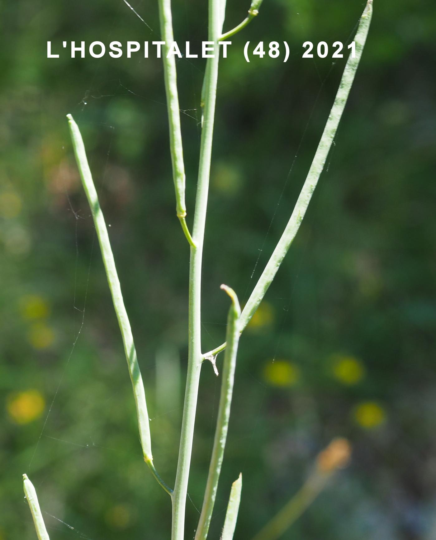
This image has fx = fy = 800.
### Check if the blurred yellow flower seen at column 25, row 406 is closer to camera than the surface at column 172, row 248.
Yes.

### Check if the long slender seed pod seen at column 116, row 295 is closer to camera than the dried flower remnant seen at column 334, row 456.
Yes.

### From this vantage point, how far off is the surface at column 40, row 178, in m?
0.378

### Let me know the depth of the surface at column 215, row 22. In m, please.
0.143

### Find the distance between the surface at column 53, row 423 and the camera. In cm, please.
28.7

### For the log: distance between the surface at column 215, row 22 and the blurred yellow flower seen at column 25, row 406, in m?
0.181

